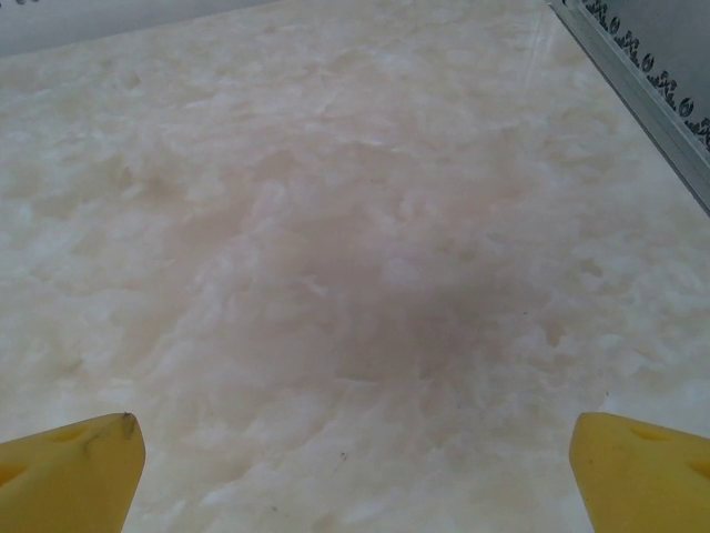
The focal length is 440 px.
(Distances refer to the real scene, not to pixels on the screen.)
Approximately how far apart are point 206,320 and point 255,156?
131 mm

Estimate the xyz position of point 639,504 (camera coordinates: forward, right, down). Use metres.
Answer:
(0.073, 0.048, 0.040)

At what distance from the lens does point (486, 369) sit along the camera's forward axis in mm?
225

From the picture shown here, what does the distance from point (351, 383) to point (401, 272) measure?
0.235 feet

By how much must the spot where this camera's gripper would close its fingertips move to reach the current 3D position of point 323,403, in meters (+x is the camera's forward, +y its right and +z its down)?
(0.131, -0.017, 0.033)

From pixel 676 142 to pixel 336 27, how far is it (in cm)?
29.2

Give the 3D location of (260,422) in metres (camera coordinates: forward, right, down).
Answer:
(0.222, -0.049, 0.077)

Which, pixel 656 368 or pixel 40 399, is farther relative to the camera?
pixel 40 399

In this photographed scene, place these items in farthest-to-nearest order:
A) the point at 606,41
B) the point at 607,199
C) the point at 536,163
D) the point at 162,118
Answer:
1. the point at 606,41
2. the point at 162,118
3. the point at 536,163
4. the point at 607,199

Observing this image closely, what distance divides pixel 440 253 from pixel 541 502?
5.39 inches

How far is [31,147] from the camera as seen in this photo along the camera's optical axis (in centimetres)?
35.0

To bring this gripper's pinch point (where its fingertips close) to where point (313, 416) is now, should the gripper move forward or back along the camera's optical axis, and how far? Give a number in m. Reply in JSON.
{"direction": "forward", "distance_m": 0.128}

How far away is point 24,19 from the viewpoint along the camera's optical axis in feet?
1.354

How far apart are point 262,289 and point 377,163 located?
11.9 cm

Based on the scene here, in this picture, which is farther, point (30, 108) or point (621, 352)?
point (30, 108)

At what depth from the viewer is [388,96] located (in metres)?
0.339

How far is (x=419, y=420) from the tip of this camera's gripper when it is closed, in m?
0.132

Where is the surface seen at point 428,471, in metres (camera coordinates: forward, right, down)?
(0.203, 0.034, 0.094)

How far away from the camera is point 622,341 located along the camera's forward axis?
22.5 cm

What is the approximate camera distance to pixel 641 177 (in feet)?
0.908

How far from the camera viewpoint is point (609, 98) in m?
0.315

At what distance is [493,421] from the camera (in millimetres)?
212

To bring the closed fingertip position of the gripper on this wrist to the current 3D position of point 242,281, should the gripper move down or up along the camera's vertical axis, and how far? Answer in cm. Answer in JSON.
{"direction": "up", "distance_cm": 2.9}

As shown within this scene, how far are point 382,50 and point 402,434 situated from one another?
12.18 inches

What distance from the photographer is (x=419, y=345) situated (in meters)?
0.235

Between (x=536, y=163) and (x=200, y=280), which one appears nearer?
(x=200, y=280)

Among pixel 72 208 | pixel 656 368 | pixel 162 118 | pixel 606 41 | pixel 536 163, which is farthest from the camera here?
pixel 606 41
